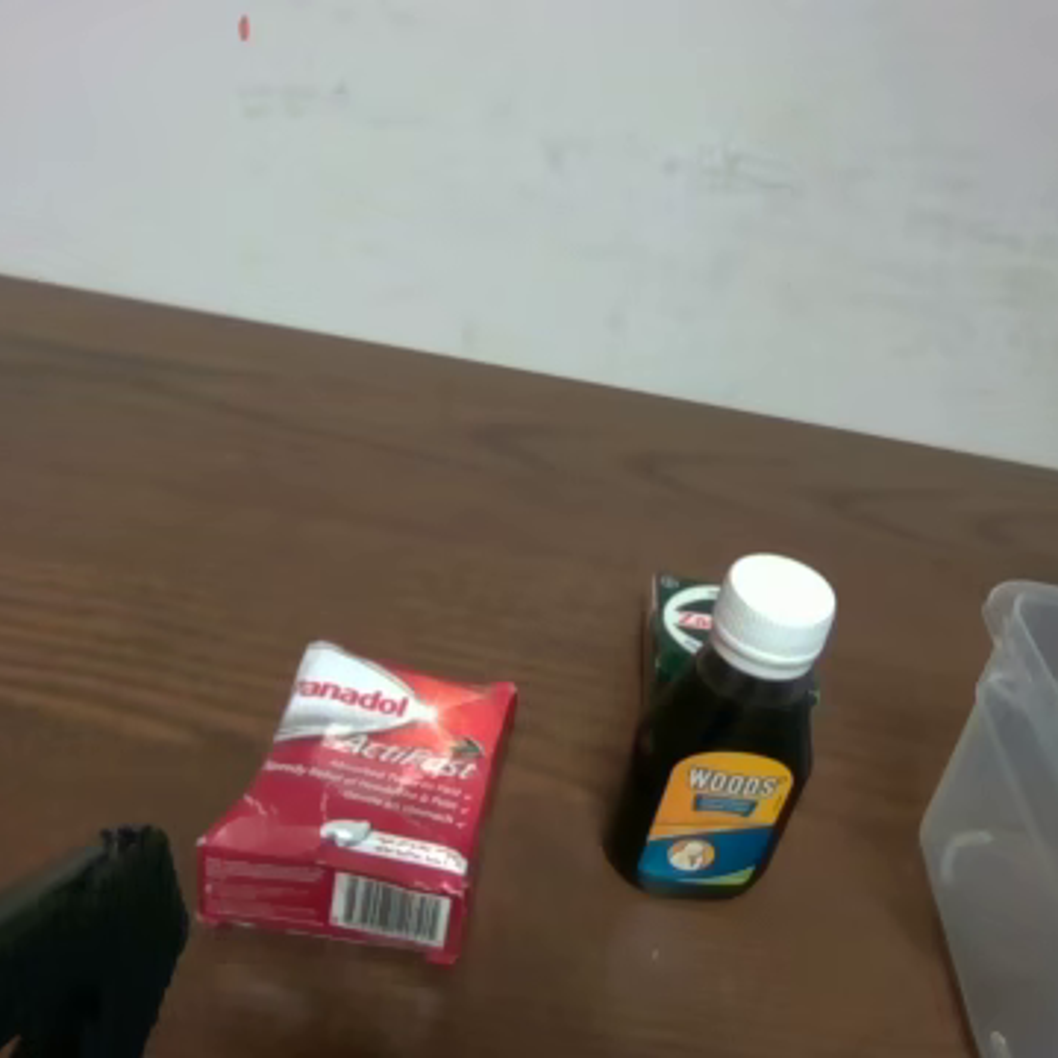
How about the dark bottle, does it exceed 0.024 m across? Yes.
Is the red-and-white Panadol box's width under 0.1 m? Yes.
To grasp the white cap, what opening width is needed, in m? 0.029
